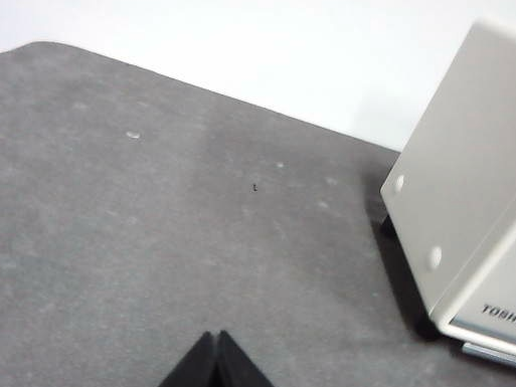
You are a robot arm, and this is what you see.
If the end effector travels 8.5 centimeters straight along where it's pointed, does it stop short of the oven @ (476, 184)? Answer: yes
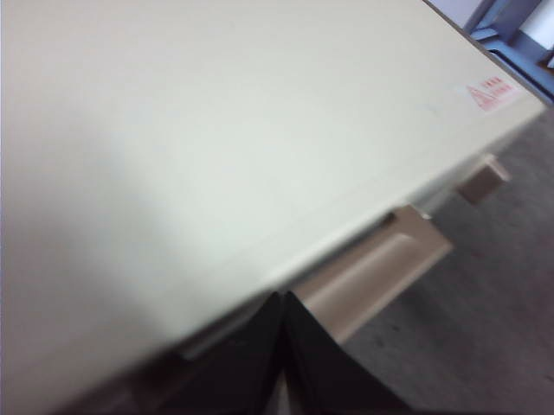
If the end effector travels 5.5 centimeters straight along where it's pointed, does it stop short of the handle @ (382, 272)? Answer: no
